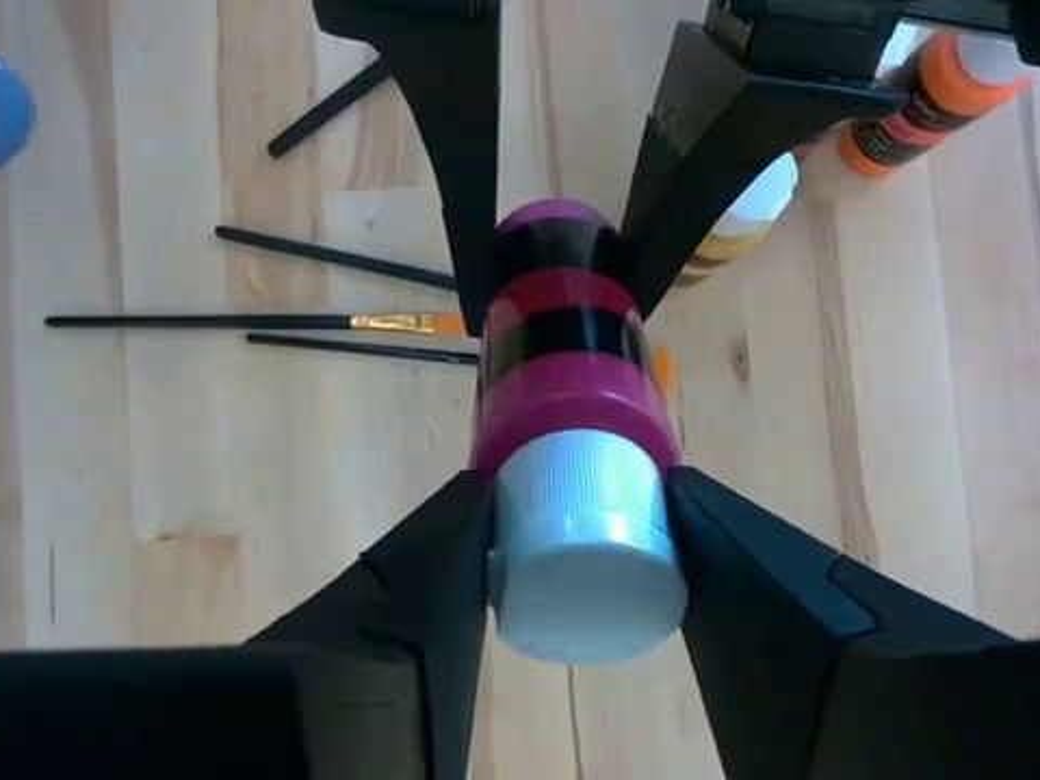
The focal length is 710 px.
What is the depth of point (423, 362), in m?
0.298
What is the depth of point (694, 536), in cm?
9.3
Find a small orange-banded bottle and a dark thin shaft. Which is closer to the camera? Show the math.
Small orange-banded bottle: at (965, 76), depth ≈ 23.1 cm
Dark thin shaft: at (352, 89), depth ≈ 30.1 cm
Compare the depths: 23.1 < 30.1
Closer to the camera: small orange-banded bottle
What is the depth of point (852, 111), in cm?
11.6
